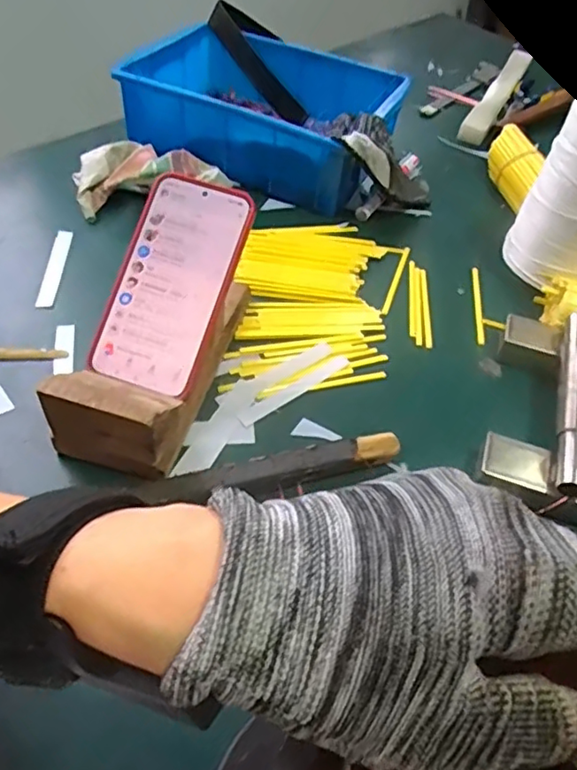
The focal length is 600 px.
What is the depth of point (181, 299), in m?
0.447
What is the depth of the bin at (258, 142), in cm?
71.5
